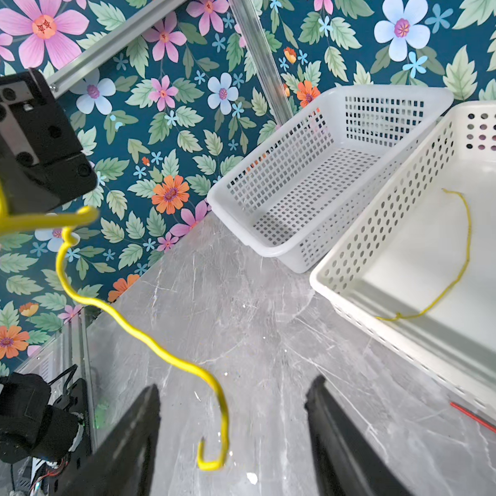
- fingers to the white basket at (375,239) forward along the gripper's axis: 0.279 meters.
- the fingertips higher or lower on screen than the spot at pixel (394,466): Higher.
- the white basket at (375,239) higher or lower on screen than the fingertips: Higher.
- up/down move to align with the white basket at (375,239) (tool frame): Down by 0.080 meters.
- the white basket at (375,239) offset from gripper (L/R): Right by 0.200 meters.
